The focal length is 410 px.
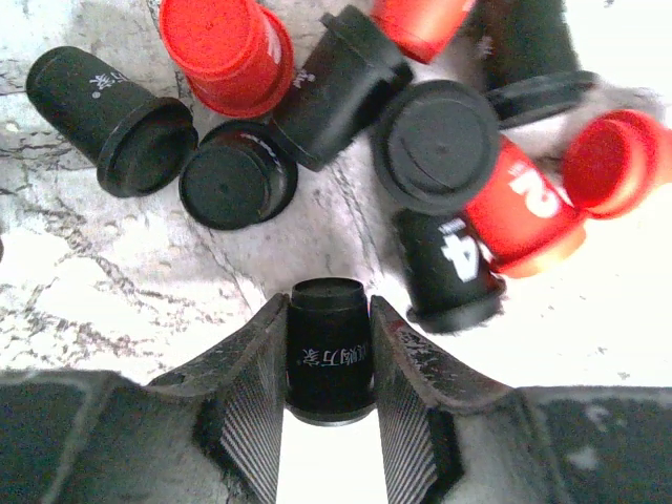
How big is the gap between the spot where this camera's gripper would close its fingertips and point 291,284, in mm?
18

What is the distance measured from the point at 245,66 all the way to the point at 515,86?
0.076 metres

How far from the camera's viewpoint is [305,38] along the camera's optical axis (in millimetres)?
141

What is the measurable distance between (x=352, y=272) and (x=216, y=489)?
101 millimetres

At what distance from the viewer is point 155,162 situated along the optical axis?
126 mm

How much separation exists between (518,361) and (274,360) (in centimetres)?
11.3

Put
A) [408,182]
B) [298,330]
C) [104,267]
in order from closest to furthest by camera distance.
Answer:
[408,182] < [298,330] < [104,267]

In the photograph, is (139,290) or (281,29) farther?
(139,290)

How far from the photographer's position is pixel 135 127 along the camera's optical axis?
11.4 centimetres

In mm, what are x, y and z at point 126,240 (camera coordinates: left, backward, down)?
(79, -155, -5)

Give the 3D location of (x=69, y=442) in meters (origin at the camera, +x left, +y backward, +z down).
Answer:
(0.023, -0.035, 0.016)

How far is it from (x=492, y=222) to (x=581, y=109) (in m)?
0.062

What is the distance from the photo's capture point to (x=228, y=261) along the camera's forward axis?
15.9 centimetres

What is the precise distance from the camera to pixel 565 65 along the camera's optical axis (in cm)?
11.5

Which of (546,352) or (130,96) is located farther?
(546,352)

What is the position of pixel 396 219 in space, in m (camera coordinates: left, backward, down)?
(-0.020, -0.138, -0.011)

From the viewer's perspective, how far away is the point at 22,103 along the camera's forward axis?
0.142 metres

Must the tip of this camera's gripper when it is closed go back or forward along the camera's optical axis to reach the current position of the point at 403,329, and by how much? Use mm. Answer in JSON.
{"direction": "back", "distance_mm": 42}

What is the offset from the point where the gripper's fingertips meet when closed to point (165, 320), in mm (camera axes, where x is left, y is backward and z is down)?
(62, -14, 9)

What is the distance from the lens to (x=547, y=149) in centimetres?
15.3

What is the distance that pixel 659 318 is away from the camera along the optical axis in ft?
0.566

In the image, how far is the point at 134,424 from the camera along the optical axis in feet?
0.143

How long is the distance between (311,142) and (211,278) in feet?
0.227

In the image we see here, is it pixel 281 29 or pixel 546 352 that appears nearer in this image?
pixel 281 29

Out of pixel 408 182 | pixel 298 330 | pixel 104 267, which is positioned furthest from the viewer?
pixel 104 267

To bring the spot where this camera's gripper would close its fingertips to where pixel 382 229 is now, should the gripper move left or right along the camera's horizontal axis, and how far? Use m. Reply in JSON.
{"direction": "right", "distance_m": 0.024}
